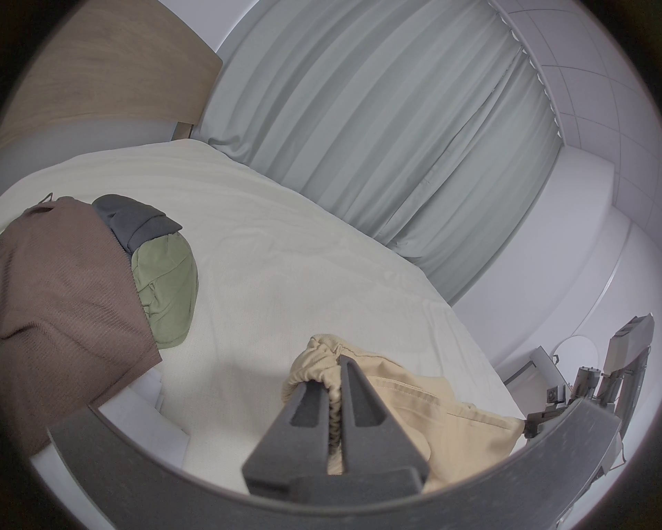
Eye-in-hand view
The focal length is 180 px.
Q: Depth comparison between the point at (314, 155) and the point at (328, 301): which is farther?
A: the point at (314, 155)
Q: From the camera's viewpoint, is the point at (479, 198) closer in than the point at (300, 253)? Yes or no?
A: no
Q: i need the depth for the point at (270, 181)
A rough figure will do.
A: 89 cm
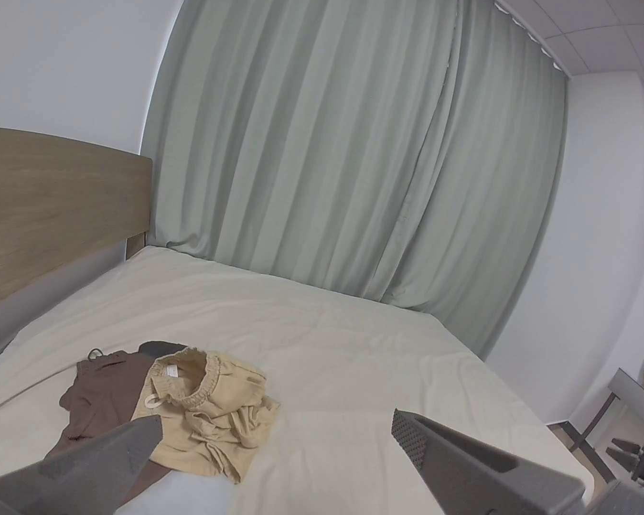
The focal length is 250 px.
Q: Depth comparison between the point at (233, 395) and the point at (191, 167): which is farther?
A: the point at (191, 167)
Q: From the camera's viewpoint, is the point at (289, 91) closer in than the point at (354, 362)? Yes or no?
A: no
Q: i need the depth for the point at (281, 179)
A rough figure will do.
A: 129 cm
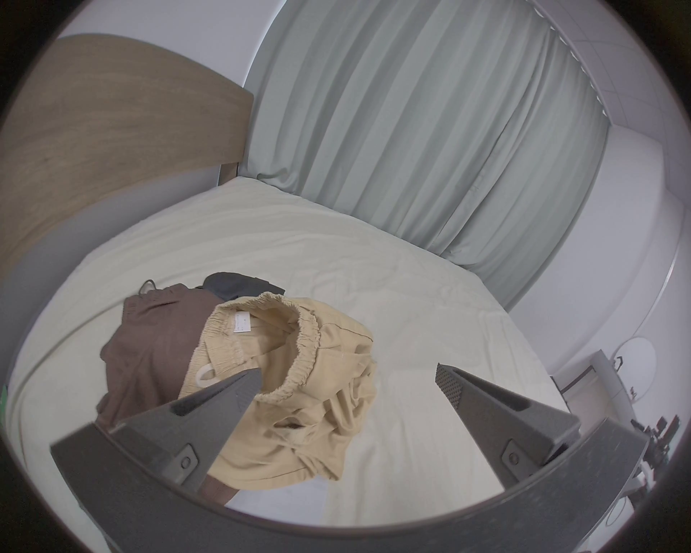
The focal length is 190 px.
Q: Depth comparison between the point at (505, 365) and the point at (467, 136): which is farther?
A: the point at (467, 136)
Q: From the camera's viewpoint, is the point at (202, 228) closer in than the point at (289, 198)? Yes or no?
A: yes
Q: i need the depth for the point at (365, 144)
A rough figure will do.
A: 89 cm
